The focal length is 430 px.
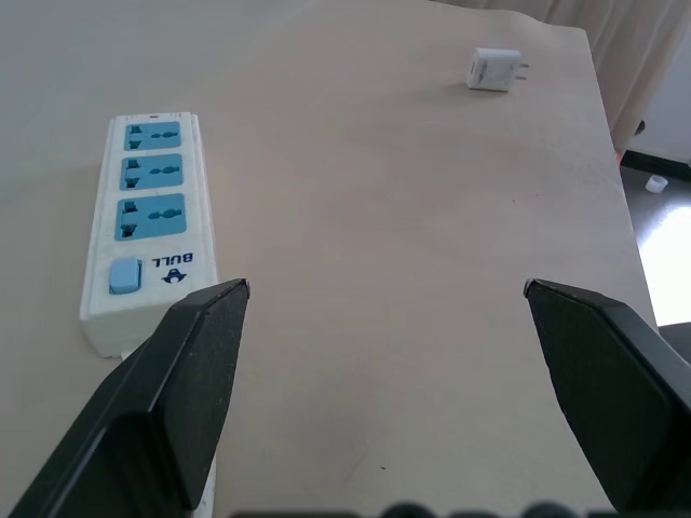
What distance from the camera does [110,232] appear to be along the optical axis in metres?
0.200

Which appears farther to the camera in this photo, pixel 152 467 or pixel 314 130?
pixel 314 130

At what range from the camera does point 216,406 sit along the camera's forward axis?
80 mm

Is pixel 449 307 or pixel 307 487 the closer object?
pixel 307 487

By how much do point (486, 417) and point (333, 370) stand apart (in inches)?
2.92

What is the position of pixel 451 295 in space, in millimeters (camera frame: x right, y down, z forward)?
(61, 20, 246)

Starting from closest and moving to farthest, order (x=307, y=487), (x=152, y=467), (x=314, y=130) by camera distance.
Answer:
(x=152, y=467), (x=307, y=487), (x=314, y=130)

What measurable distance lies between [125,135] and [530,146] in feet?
1.055

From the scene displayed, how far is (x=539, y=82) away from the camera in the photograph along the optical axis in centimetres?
47.8

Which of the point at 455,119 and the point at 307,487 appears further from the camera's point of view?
the point at 455,119

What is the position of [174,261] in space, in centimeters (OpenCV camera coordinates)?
(-7.7, 0.0, 19.1)

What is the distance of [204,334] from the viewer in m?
0.074

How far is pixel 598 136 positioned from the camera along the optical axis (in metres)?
0.399

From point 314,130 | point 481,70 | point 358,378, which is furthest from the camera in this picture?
point 481,70

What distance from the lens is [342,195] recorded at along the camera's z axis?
0.990ft

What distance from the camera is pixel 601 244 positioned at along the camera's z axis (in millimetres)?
287

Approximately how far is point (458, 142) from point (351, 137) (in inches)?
3.66

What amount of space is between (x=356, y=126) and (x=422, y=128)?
0.059 metres

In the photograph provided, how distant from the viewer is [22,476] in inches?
6.57

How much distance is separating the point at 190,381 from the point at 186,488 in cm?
1.7

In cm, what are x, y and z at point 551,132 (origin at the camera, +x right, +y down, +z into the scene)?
(19.2, -12.1, 39.6)

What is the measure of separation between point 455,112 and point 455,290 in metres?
0.230

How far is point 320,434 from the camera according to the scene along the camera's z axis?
184 millimetres
